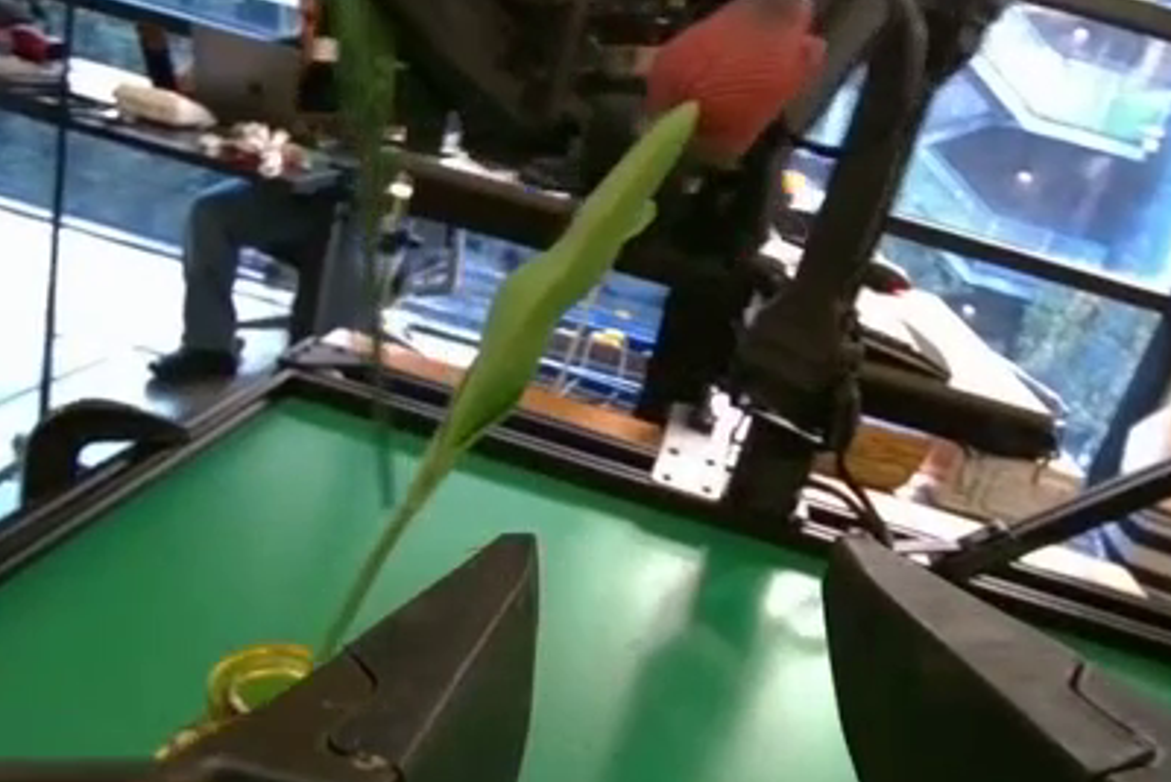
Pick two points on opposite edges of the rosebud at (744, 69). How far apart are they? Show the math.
True size ≈ 3.8 cm
Edge pixels: (695, 20), (782, 107)
Size in the image = √((782 − 695)² + (107 − 20)²) = 123 px
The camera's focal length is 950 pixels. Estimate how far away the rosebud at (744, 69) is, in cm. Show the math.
Depth = focal length × true size / size in the image = 950 × 3.8 / 123 = 29.3 cm
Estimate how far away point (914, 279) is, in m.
3.51
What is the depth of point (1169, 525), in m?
2.98
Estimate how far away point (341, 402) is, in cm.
70.8
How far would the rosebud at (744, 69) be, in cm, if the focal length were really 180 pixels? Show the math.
Depth = focal length × true size / size in the image = 180 × 3.8 / 123 = 5.6 cm
